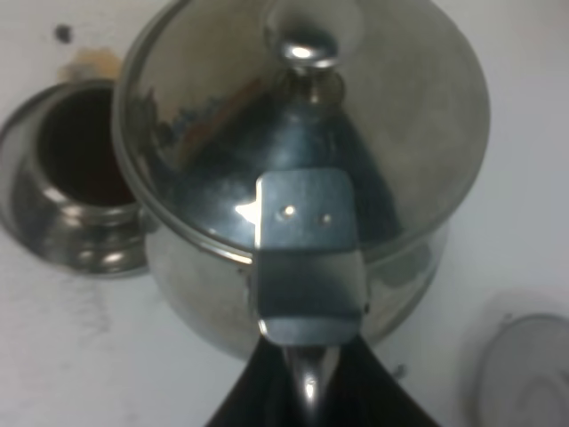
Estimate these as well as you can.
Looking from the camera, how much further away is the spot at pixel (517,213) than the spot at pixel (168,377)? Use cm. Approximately 8.6 cm
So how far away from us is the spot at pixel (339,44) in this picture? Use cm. Approximately 11.6 cm
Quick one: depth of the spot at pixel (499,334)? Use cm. Approximately 10.7 cm
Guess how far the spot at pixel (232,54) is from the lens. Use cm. Approximately 13.0 cm
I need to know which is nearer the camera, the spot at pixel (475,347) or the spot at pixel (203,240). The spot at pixel (203,240)
